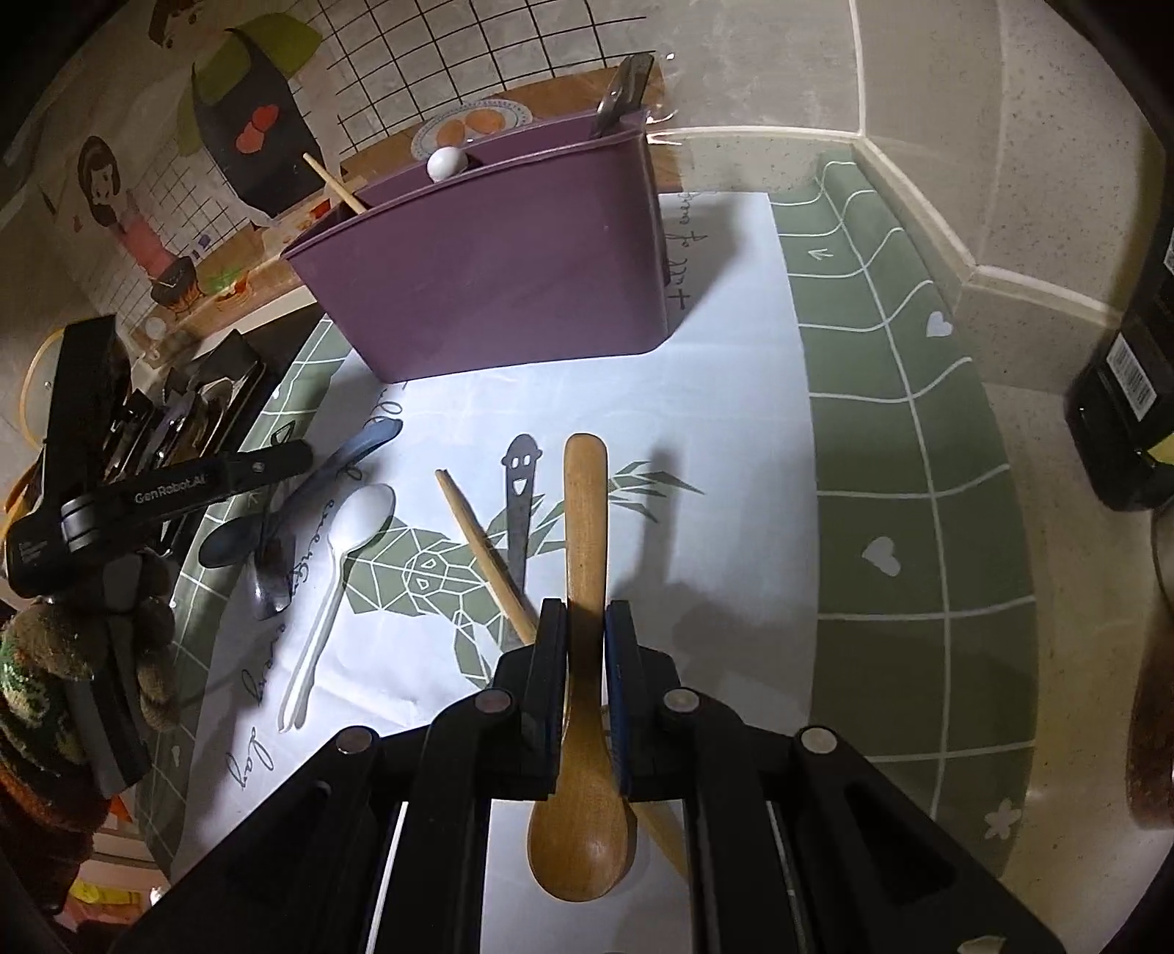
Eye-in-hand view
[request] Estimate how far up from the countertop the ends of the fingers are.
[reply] 1 inch
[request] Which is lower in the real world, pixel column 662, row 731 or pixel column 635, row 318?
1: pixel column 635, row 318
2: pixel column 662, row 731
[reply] 1
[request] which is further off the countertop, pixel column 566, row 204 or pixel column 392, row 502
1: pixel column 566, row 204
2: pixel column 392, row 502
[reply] 1
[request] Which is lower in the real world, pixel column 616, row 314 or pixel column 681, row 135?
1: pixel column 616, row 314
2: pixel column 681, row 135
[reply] 1
